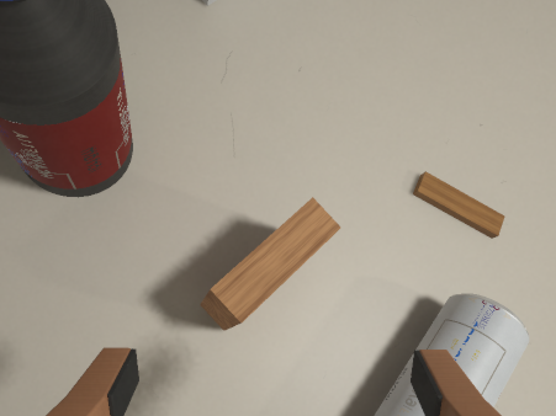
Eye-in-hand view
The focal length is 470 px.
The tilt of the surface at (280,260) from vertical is 90 degrees.
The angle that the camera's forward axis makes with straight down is 22 degrees.
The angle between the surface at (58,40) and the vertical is 34 degrees.
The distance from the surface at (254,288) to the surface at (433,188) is 0.175 m.
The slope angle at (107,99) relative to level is 90 degrees.
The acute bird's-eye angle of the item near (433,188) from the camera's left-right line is 25 degrees.
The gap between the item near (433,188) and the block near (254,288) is 0.095 m.
